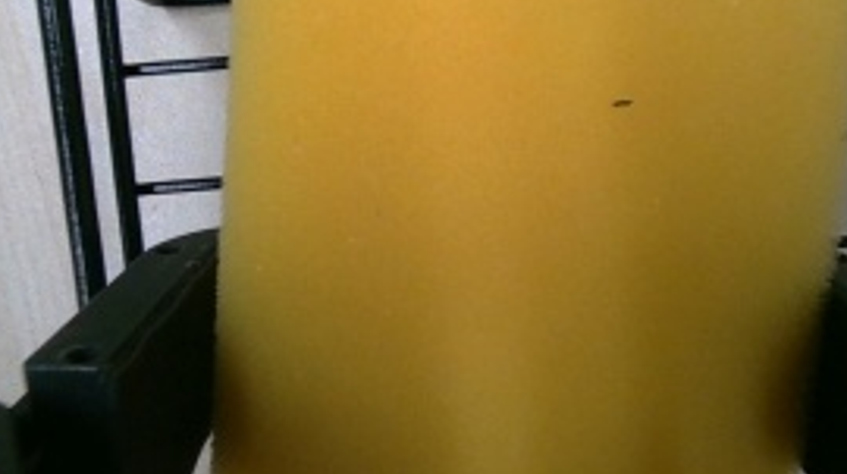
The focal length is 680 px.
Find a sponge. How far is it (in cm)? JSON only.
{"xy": [541, 202], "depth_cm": 6.2}
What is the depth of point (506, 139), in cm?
6.2
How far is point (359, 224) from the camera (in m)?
0.06
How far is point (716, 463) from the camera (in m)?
0.07
